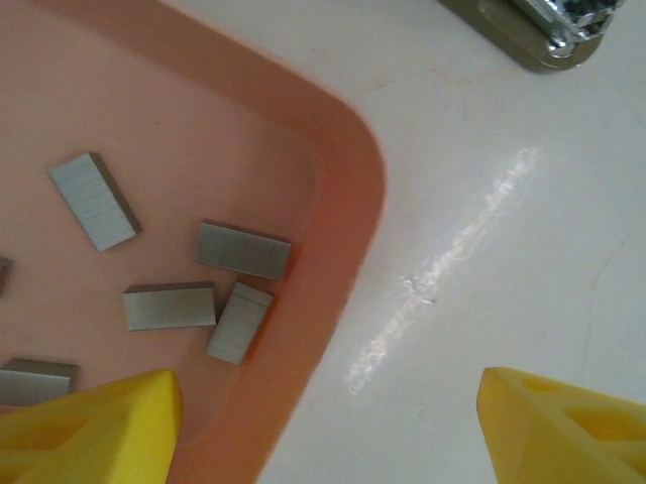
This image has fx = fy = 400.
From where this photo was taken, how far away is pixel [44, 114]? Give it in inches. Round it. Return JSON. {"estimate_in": 4}
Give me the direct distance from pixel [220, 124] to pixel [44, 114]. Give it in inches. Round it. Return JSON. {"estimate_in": 2}
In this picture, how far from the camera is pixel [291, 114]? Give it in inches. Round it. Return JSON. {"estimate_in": 4}
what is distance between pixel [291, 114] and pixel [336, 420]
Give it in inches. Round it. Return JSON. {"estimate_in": 4}
